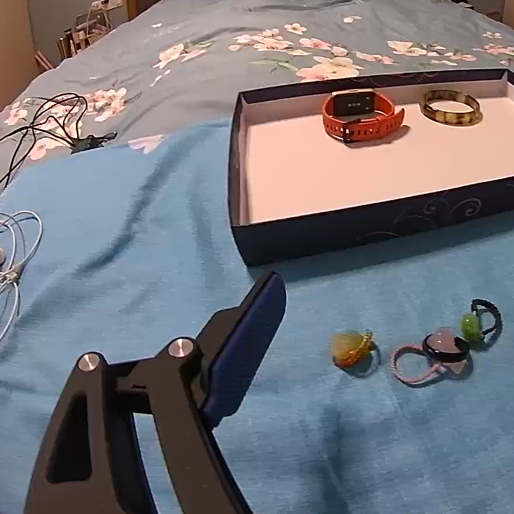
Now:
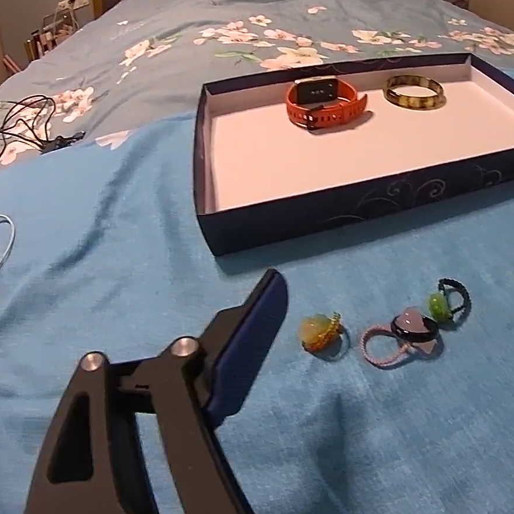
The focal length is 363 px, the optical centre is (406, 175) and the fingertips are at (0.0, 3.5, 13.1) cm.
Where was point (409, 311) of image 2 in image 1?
[441, 331]
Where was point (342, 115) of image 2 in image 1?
[379, 129]
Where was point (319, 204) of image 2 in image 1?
[355, 220]
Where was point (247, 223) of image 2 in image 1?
[282, 236]
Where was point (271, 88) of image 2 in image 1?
[307, 99]
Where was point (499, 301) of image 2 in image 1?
out of view
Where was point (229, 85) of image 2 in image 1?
[265, 94]
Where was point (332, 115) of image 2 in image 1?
[368, 128]
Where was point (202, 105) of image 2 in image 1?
[237, 114]
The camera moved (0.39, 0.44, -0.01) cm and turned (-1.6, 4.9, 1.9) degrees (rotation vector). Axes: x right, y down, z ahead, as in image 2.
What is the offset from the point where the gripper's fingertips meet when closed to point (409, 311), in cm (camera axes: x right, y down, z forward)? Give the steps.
Same point in image 1: (441, 331)
Lens distortion: too large to triangulate
Depth by eye: about 15.9 cm
Right of the camera: about 0.1 cm
Down from the camera: about 6.3 cm
From the fingertips = (right, down, depth) - fingertips = (0.1, 6.3, 15.9) - (0.0, 3.5, 13.1) = (0.1, 2.8, 2.8) cm
Would the fingertips close on that exact spot? no
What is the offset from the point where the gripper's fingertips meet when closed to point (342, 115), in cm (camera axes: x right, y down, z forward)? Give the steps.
Same point in image 1: (379, 129)
Lens distortion: small
With the camera's turn undone = (379, 129) rotated by (1.6, -4.9, -1.9) degrees = (346, 120)
Parallax in y = 120 - 115 = 5 px, too small to triangulate
Depth by eye: about 29.9 cm
Right of the camera: about -5.4 cm
Down from the camera: about -5.1 cm
From the fingertips = (right, down, depth) - fingertips = (-5.4, -5.1, 29.9) - (0.0, 3.5, 13.1) = (-5.4, -8.6, 16.8) cm
Would the fingertips close on that exact spot? no
